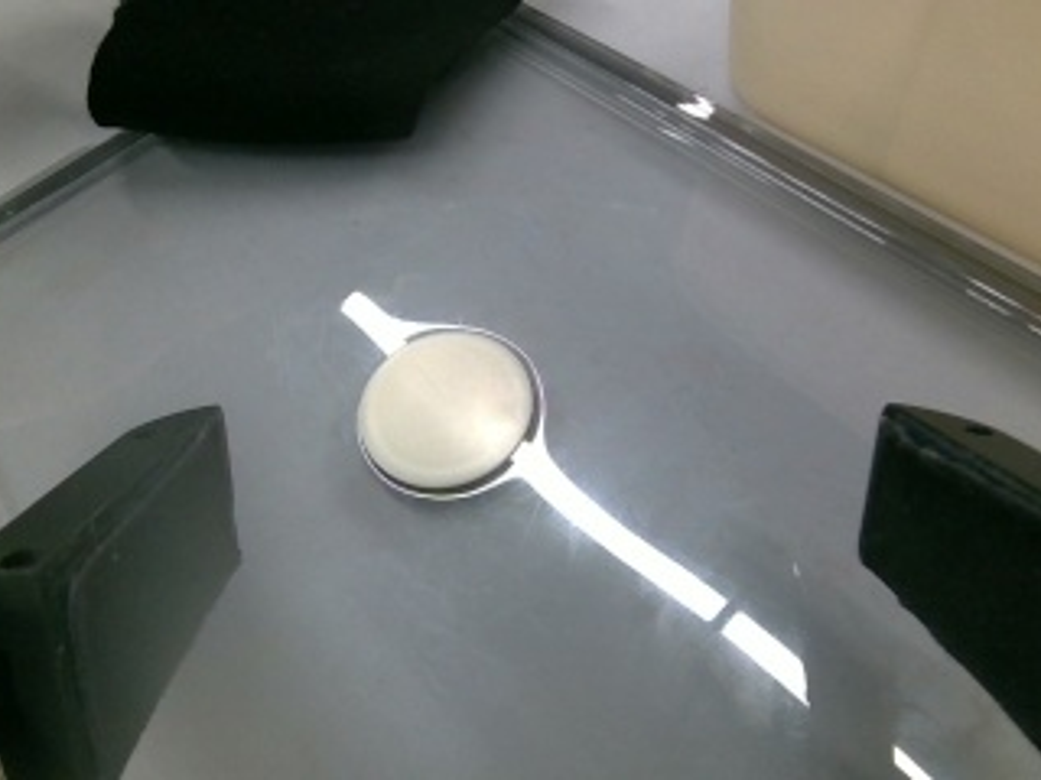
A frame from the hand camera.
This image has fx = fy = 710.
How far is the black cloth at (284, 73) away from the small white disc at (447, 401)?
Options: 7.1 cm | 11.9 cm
11.9 cm
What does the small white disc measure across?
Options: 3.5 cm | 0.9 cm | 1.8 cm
3.5 cm
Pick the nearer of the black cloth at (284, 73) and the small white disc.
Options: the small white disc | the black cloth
the small white disc
